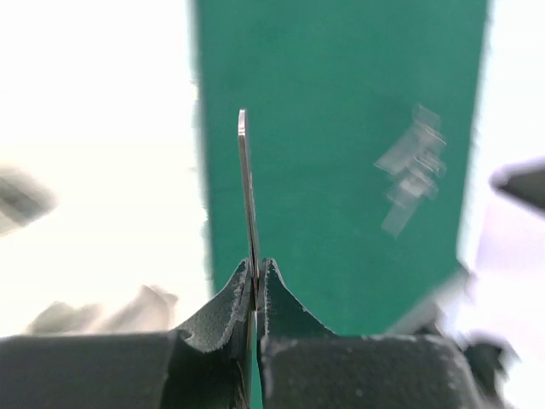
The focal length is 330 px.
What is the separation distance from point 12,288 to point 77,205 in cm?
5.7

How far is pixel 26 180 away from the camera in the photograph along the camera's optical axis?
181mm

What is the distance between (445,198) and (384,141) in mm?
231

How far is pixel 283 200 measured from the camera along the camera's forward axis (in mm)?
311

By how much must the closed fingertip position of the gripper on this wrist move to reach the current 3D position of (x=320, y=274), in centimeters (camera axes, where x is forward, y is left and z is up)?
(22.4, -5.6, -5.1)

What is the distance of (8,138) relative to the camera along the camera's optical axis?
17.3cm

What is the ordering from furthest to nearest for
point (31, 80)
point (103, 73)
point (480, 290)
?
point (480, 290)
point (103, 73)
point (31, 80)

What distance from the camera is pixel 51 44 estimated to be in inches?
6.98

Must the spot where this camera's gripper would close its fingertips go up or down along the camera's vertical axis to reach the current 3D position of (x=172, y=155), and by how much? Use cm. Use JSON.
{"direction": "up", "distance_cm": 6.1}

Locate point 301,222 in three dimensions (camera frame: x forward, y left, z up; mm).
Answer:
(334, -24, -16)

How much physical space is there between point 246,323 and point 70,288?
0.175 meters

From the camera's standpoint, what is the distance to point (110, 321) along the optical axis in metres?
0.228

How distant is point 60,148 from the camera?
0.190m

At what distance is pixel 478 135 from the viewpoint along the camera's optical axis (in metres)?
0.600

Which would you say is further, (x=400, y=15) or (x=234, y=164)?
(x=400, y=15)

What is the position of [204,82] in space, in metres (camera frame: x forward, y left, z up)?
(0.237, 0.053, 0.090)

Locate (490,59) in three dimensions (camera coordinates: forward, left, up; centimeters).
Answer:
(56.7, -36.8, 25.6)

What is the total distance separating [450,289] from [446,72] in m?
0.426

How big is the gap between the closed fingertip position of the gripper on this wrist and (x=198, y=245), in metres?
0.128

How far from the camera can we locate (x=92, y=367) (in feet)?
0.103

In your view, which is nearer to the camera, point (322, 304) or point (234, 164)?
point (234, 164)

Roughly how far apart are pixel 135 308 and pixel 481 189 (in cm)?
68.1

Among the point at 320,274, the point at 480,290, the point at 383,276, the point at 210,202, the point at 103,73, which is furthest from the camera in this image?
the point at 480,290

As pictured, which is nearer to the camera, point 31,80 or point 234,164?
point 31,80

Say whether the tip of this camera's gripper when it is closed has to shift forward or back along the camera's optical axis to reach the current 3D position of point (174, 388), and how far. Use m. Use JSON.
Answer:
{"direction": "back", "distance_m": 0.114}

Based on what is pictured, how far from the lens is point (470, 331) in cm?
81.9

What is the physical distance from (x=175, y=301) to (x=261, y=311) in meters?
0.193
